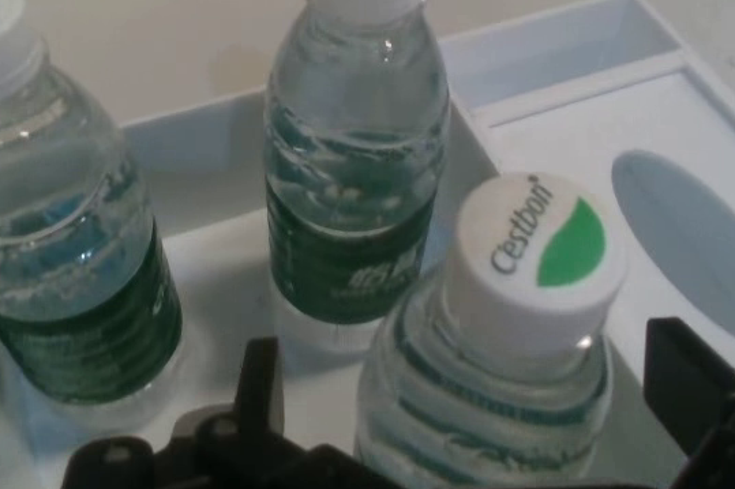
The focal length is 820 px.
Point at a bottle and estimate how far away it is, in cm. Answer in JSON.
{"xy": [356, 113], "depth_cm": 22.8}
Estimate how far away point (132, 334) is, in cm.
26.3
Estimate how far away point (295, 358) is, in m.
0.332
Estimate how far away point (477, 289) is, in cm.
14.6
